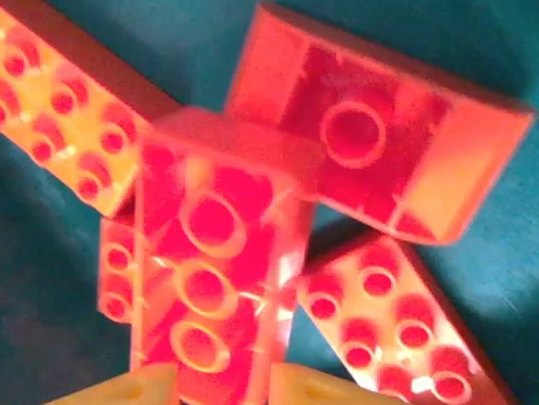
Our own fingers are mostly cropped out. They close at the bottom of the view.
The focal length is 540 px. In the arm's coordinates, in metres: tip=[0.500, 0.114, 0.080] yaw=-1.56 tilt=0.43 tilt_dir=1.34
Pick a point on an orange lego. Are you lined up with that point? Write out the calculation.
Orange lego: at (214, 262)
Going straight down, the gripper lands at: (256, 337)
Error right in the image ≈ -0.009 m
Error up in the image ≈ 0.016 m
Image right, in the arm's axes = (cos(yaw), sin(yaw)) = (cos(-1.56), sin(-1.56)) = (0.011, -1.000)
Image up, in the arm's axes = (-sin(yaw), cos(yaw)) = (1.000, 0.011)
Move = error right × image right + error up × image up = -0.009 × (0.011, -1.000) + 0.016 × (1.000, 0.011) = (0.016, 0.009) m
Target = tip + move = (0.500, 0.114) + (0.016, 0.009) = (0.516, 0.123) m
Length of the move = √(0.016² + 0.009²) = 0.018 m
Lined up (within 0.02 m)? 0.018 < 0.02, so yes
